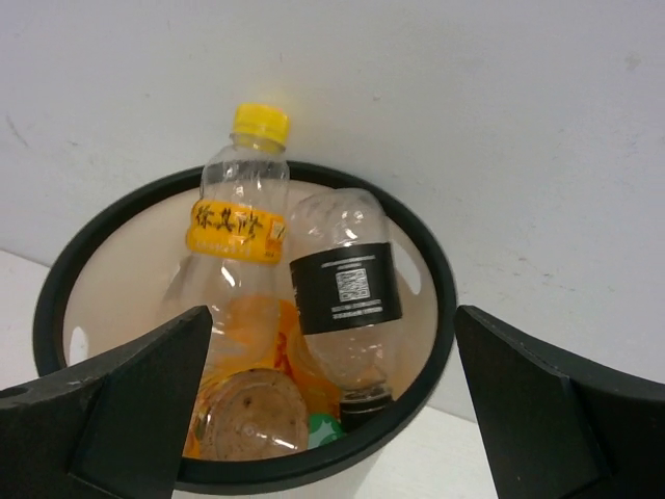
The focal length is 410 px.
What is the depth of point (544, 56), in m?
0.194
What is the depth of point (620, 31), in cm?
17.9
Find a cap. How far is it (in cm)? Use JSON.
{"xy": [260, 120], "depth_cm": 25.1}
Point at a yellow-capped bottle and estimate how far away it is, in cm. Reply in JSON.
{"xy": [245, 265], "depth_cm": 21.5}
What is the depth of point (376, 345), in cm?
20.1
